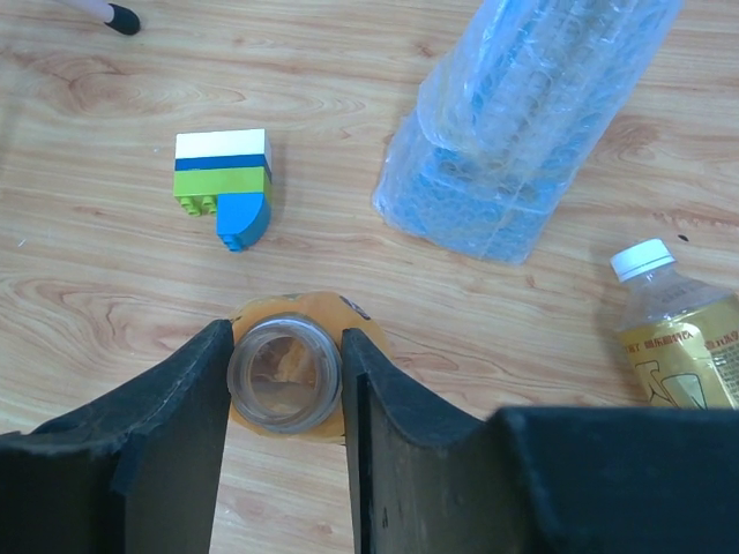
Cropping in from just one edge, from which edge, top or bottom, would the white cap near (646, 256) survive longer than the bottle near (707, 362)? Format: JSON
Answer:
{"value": "bottom"}
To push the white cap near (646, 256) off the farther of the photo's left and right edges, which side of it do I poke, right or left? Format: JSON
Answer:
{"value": "right"}
